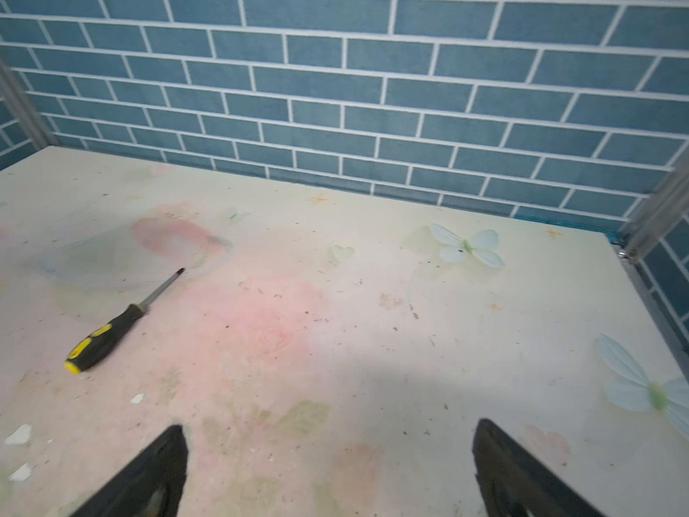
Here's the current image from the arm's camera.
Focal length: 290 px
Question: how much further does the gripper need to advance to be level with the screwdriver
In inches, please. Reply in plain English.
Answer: Around 7.0 in forward.

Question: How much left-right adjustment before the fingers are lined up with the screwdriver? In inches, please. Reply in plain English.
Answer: Something like 9.3 in left.

